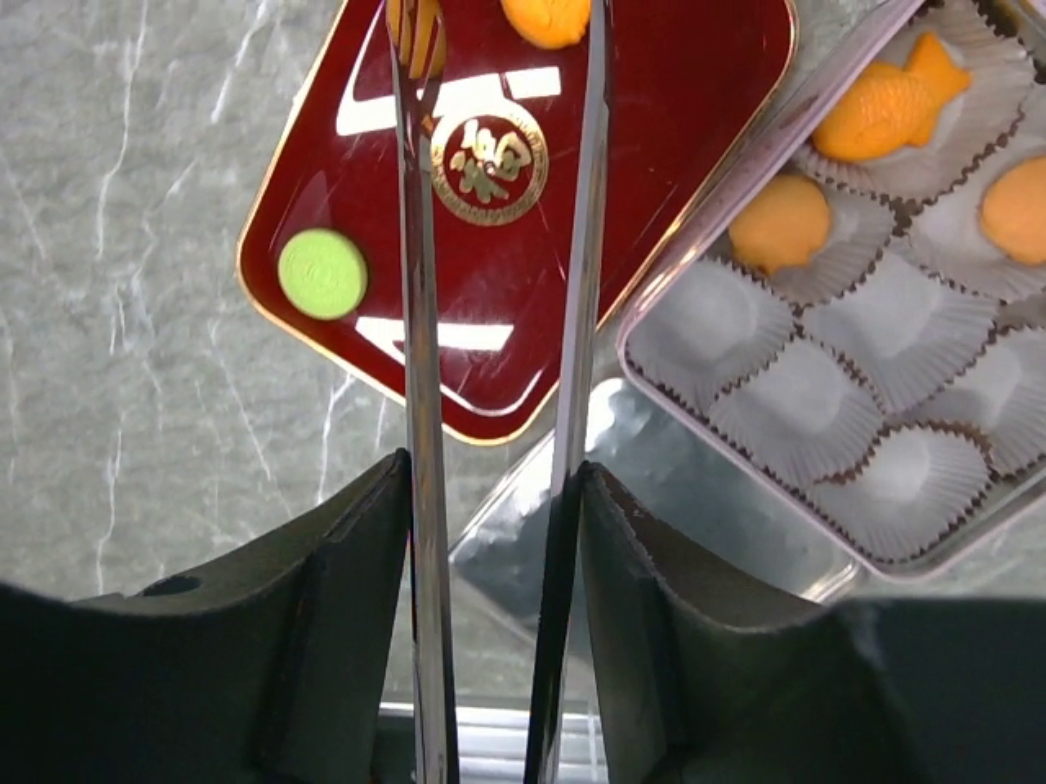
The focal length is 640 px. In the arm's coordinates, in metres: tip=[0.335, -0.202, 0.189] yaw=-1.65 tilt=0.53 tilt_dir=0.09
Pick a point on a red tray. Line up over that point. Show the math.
Red tray: pixel (698, 66)
Going straight down, the gripper lands at: (548, 306)
Gap right in the image ≈ 0.061 m
Gap up in the image ≈ 0.105 m
Image right, in the arm's axes = (cos(yaw), sin(yaw)) = (cos(-1.65), sin(-1.65)) = (-0.079, -0.997)
Image up, in the arm's axes = (-sin(yaw), cos(yaw)) = (0.997, -0.079)
Move = gap right × image right + gap up × image up = 0.061 × (-0.079, -0.997) + 0.105 × (0.997, -0.079) = (0.100, -0.069) m
Target = tip + move = (0.335, -0.202) + (0.100, -0.069) = (0.435, -0.271) m
Length of the move = √(0.100² + (-0.069)²) = 0.121 m
Lined up before moving (within 0.02 m)? 0.121 ≥ 0.02, so no
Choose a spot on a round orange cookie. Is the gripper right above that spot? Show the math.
Round orange cookie: pixel (786, 224)
Going straight down, the gripper lands at: (548, 306)
Gap right in the image ≈ 0.100 m
Gap up in the image ≈ 0.044 m
Image right, in the arm's axes = (cos(yaw), sin(yaw)) = (cos(-1.65), sin(-1.65)) = (-0.079, -0.997)
Image up, in the arm's axes = (-sin(yaw), cos(yaw)) = (0.997, -0.079)
Move = gap right × image right + gap up × image up = 0.100 × (-0.079, -0.997) + 0.044 × (0.997, -0.079) = (0.036, -0.103) m
Target = tip + move = (0.335, -0.202) + (0.036, -0.103) = (0.371, -0.305) m
Length of the move = √(0.036² + (-0.103)²) = 0.109 m
Lined up (within 0.02 m)? 0.109 ≥ 0.02, so no
